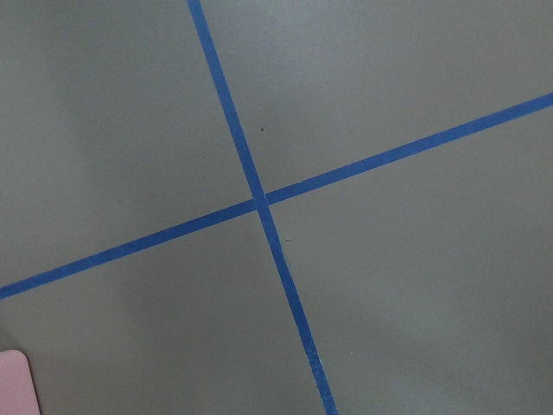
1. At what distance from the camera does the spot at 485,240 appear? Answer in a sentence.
Relative to the camera, the spot at 485,240 sits at a depth of 13.1 inches.
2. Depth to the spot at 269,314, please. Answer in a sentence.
The spot at 269,314 has a depth from the camera of 13.5 inches.
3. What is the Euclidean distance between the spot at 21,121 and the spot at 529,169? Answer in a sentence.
The estimated distance from the spot at 529,169 to the spot at 21,121 is 17.0 inches.
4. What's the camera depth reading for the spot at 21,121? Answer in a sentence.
The spot at 21,121 appears at a camera distance of 13.6 inches.
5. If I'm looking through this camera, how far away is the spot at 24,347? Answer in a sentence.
The range from the camera to the spot at 24,347 is 13.9 inches.
